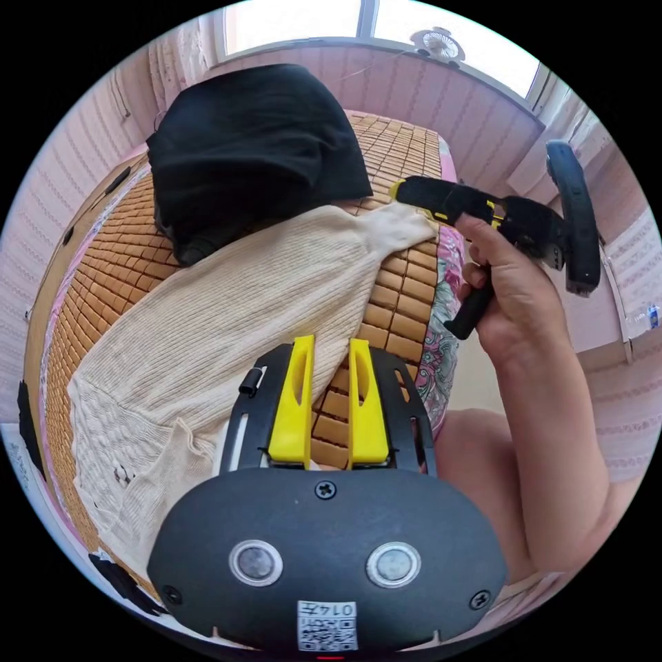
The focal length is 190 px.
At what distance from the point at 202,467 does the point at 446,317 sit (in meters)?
0.294

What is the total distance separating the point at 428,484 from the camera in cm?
4.5

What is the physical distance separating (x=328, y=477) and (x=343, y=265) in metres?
0.194

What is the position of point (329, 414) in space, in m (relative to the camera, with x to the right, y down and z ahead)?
(-0.004, 0.068, 0.166)

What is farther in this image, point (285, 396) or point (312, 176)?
point (312, 176)

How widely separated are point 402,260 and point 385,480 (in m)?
0.227

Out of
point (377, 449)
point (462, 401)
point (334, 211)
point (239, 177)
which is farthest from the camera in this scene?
point (462, 401)

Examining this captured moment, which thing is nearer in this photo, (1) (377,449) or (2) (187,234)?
(1) (377,449)

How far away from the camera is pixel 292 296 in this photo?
0.622 ft

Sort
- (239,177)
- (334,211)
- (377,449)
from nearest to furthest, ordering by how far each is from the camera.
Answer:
(377,449), (239,177), (334,211)

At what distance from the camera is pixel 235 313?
182 mm

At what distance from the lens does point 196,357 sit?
0.166 metres

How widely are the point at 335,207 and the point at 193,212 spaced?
17.0cm

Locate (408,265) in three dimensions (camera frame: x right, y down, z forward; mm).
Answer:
(89, -87, 216)

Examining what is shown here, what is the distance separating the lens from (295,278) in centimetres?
19.4

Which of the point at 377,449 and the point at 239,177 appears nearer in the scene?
the point at 377,449

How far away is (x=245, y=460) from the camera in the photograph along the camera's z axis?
2.17 inches

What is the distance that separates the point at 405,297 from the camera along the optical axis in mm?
206

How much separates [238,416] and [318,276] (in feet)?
0.523

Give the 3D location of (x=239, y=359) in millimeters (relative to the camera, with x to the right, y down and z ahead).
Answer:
(-89, 21, 169)

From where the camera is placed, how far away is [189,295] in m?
0.181

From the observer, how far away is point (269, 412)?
0.238 ft

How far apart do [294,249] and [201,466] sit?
9.39 inches
